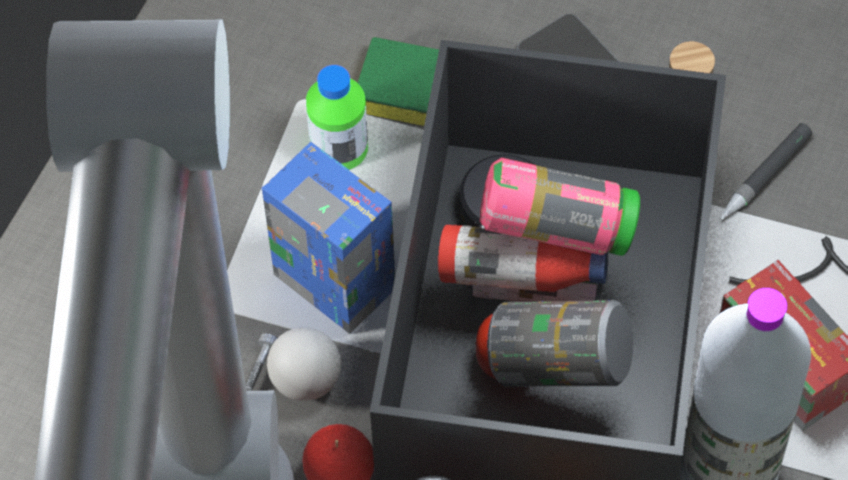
Q: Distance from camera to the surface at (551, 157): does it exceed 4 feet? Write 1 for yes and 0 for no.
A: 1
Q: What's the 3D distance the bolt seen at (262, 357) to the bottle seen at (514, 261)?
A: 0.8 feet
Q: How far is the box seen at (330, 237) away from the surface at (446, 127)?
A: 0.8 feet
Q: how far away is the surface at (551, 157) from the surface at (705, 106)
A: 0.6 feet
Q: Now find how far the surface at (256, 369) is from the surface at (560, 74).
A: 1.3 feet
Q: How far away does the surface at (674, 266) sit from the point where this was shot?
A: 7.2 feet
